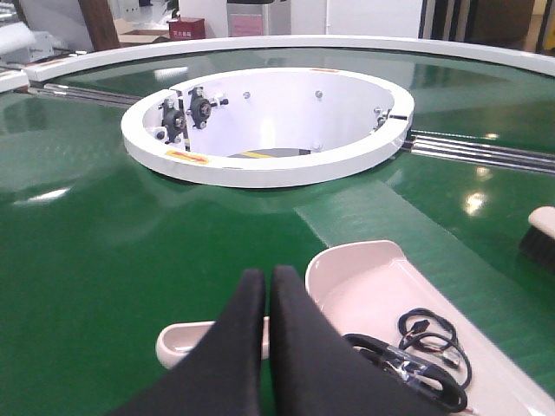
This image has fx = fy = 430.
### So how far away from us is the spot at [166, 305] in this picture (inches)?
17.4 inches

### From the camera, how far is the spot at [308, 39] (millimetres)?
1620 millimetres

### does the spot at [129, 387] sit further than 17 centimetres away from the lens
yes

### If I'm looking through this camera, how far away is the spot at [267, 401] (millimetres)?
346 millimetres

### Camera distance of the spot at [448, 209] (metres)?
0.589 metres

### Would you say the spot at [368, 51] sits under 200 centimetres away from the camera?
yes

